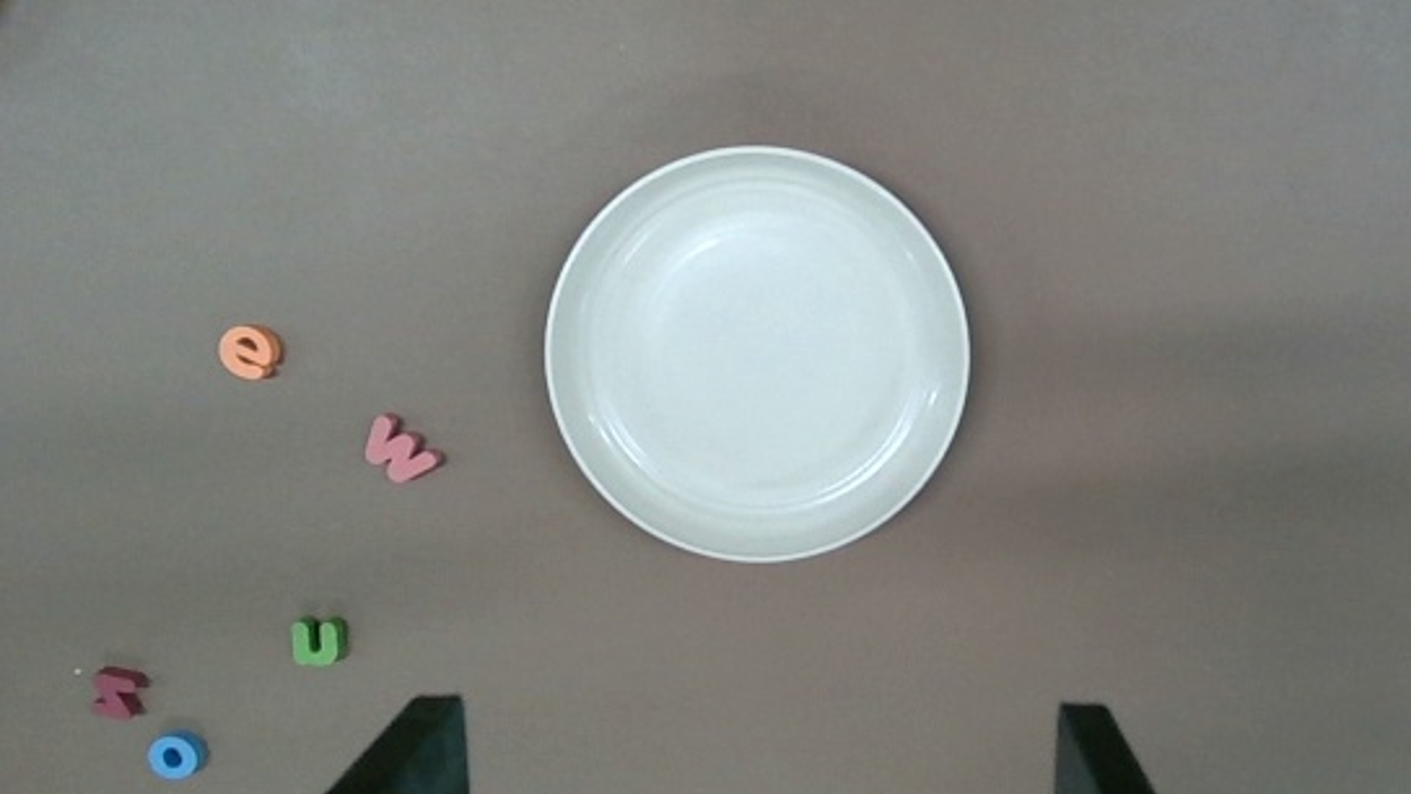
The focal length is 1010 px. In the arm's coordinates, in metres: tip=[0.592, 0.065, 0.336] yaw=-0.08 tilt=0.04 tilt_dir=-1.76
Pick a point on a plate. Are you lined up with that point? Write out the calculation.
Plate: at (758, 328)
Spot straight below the gripper: (810, 378)
Offset right in the image ≈ -0.025 m
Offset up in the image ≈ 0.025 m
Image right, in the arm's axes = (cos(yaw), sin(yaw)) = (cos(-0.08), sin(-0.08)) = (0.997, -0.080)
Image up, in the arm's axes = (-sin(yaw), cos(yaw)) = (0.080, 0.997)
Move = offset right * image right + offset up * image up = -0.025 * (0.997, -0.080) + 0.025 * (0.080, 0.997) = (-0.023, 0.027) m
New position = tip + move = (0.592, 0.065) + (-0.023, 0.027) = (0.569, 0.092) m
Length of the move = sqrt((-0.023)^2 + 0.027^2) = 0.035 m
Lined up (within 0.02 m)? 0.035 >= 0.02, so no
